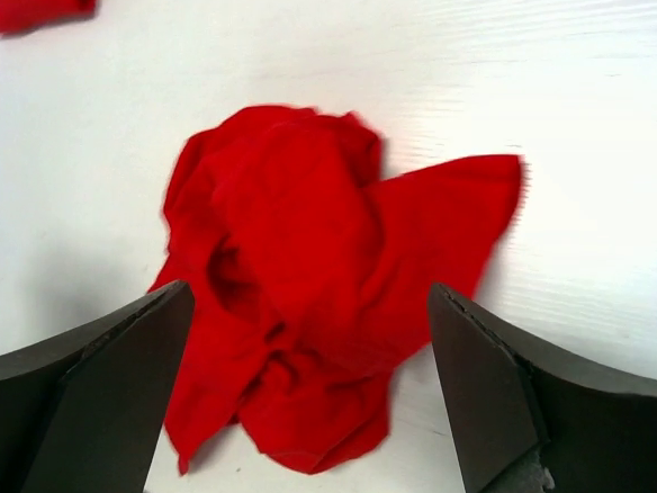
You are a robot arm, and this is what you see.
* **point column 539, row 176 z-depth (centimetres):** 24.6
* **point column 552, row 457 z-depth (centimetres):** 6.9
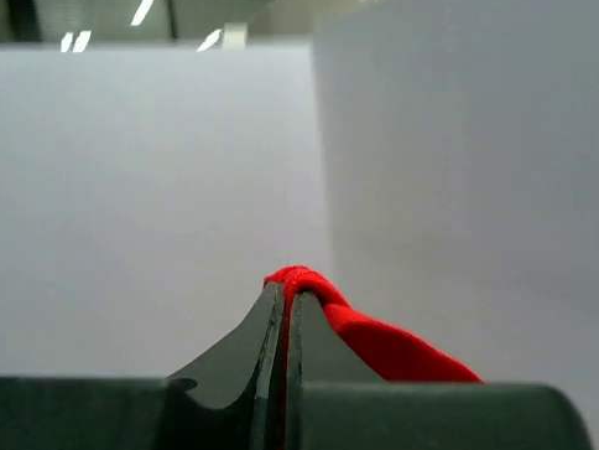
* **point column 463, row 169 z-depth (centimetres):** 69.2
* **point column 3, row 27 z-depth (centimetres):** 320.5
